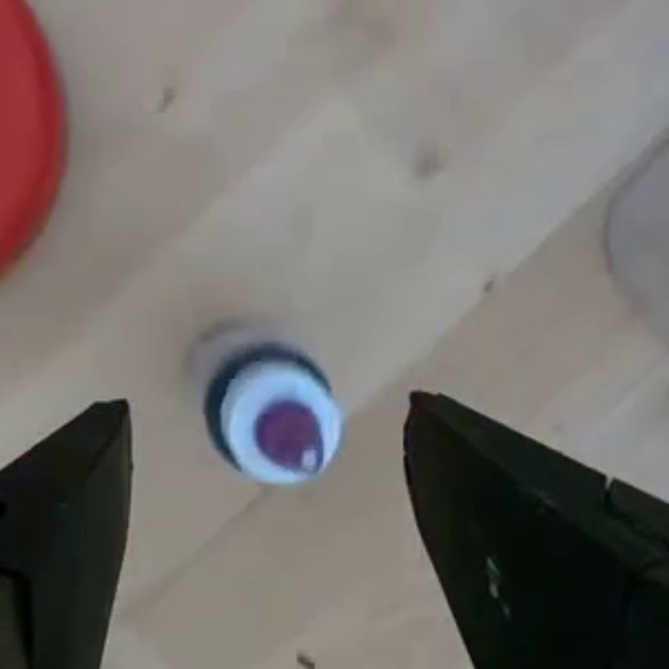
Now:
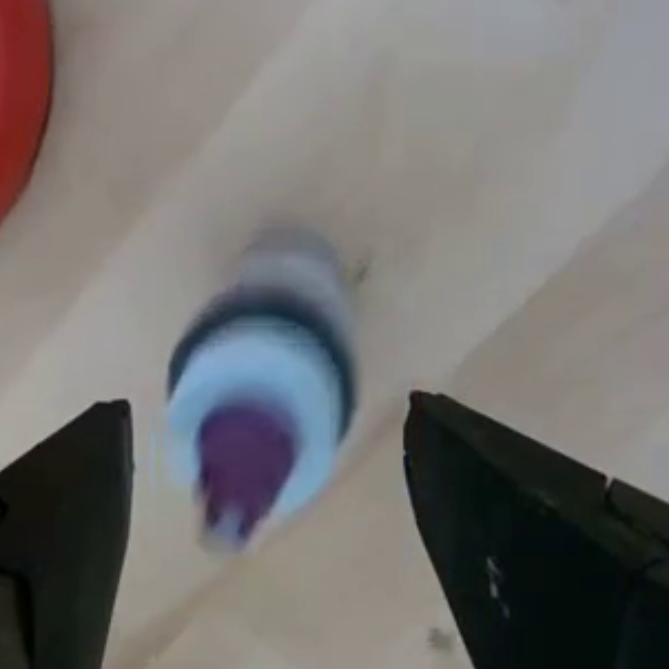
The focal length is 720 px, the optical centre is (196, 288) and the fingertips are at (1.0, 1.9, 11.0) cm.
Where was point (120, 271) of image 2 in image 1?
[91, 337]
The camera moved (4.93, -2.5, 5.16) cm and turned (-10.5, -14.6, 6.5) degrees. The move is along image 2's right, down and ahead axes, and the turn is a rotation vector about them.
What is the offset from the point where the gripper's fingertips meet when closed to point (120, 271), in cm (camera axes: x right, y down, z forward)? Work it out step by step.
In image 1: (91, 337)
Lens distortion: small
Without the rotation = (91, 337) rotated by (10.5, 14.6, -6.5) degrees = (274, 205)
Disparity in x = 274 - 120 = 154 px
Pixels from centre = 274 - 196 = 78 px
Depth = (focal length × move right - pixels from centre × move ahead) / disparity = (720 × 4.93 - 78 × 5.16) / 154 = (3549.6 - 402.48) / 154 = 3147.12 / 154 = 20.4 cm
Right of the camera = (x - centre x) × depth / focal length = (120 - 196) × 20.4 / 720 = -2.2 cm
Down from the camera = (y - centre y) × depth / focal length = (271 - 288) × 20.4 / 720 = -0.5 cm
Offset = (right, down, depth) - fingertips = (-2.2, -0.5, 20.4) - (1.0, 1.9, 11.0) = (-3.2, -2.4, 9.4) cm
Is that point where the fingertips would close? no
